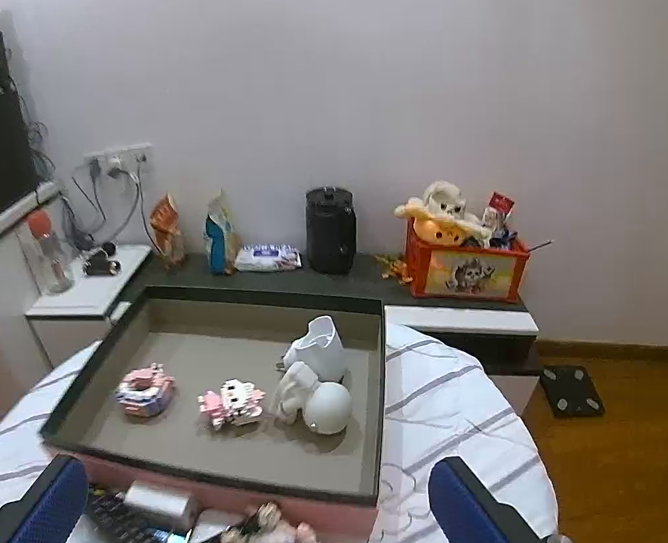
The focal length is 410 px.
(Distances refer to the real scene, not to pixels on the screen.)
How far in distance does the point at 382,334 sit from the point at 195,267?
3.159 feet

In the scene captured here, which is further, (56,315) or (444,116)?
(444,116)

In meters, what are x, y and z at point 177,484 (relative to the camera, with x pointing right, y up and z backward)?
(-0.111, -0.154, -0.252)

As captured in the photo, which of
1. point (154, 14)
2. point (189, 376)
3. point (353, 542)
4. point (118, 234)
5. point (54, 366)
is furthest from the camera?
point (118, 234)

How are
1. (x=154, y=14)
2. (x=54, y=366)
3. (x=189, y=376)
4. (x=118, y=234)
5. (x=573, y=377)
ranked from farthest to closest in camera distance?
(x=573, y=377) > (x=118, y=234) > (x=54, y=366) > (x=154, y=14) > (x=189, y=376)

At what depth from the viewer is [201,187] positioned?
3.990ft

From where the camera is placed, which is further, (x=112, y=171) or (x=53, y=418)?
(x=112, y=171)

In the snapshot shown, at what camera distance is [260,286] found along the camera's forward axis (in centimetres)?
114.1

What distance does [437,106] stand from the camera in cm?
110.2

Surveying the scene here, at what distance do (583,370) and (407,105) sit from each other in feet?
4.029

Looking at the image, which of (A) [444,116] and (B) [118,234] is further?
(B) [118,234]

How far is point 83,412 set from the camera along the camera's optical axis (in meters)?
0.318

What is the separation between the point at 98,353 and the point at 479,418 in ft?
1.269

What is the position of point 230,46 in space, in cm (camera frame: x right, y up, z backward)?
(-25.3, 64.9, -101.1)

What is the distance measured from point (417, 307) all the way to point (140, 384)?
32.70 inches

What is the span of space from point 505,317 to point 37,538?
3.741 feet

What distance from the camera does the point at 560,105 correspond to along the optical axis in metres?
1.070

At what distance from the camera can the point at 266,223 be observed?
4.197 feet

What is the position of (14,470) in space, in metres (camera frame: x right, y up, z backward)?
(-0.303, -0.182, -0.267)

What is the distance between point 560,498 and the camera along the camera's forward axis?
0.968 metres

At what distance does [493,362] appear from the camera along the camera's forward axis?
1077 mm

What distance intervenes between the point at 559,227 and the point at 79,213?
1.655 metres

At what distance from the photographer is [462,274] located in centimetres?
109.1
